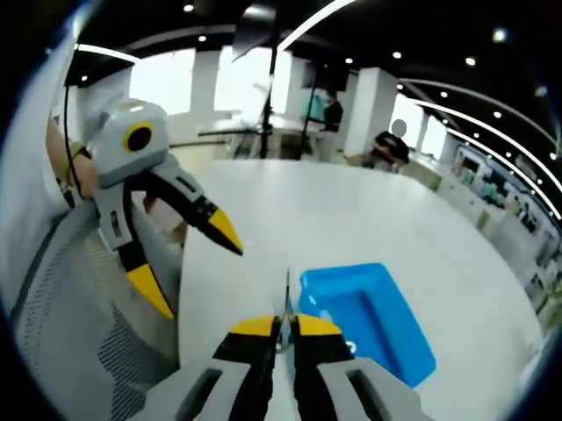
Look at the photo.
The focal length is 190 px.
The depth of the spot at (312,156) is 2.29 m.
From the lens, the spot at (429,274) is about 0.29 m away.
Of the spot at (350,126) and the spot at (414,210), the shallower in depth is the spot at (414,210).
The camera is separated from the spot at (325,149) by 2.22 m.
